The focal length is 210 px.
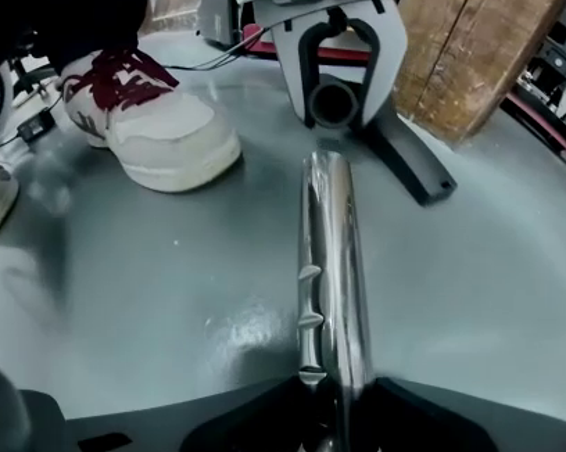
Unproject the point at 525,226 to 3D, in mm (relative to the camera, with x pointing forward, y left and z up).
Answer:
(155, -292, 20)

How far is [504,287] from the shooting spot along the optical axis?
11.5 cm

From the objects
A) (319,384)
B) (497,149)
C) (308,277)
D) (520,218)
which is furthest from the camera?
(497,149)

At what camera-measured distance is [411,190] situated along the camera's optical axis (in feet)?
0.578

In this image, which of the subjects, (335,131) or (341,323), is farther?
(335,131)

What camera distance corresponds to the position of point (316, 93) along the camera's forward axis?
0.579 feet

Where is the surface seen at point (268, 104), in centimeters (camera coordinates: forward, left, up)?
(27.5, 2.4, 15.9)

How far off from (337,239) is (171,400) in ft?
0.451

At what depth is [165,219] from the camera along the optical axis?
0.176 m

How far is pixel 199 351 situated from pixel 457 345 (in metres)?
0.174

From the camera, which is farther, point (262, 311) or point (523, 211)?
point (523, 211)

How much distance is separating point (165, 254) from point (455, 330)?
0.223 metres

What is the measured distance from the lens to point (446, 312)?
111 millimetres

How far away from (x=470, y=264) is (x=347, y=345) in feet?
0.466

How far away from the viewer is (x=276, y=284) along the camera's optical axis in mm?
135

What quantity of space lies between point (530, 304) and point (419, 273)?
138 millimetres

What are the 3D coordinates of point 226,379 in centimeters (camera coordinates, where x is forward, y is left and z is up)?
(10.3, 3.7, -8.5)

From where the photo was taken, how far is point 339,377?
0.079 metres

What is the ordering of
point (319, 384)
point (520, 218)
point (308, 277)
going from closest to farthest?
point (319, 384)
point (308, 277)
point (520, 218)

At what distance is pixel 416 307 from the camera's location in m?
0.116

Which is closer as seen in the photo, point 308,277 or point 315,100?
point 308,277

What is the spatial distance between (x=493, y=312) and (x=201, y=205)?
26.0 centimetres

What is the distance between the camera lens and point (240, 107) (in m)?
0.275
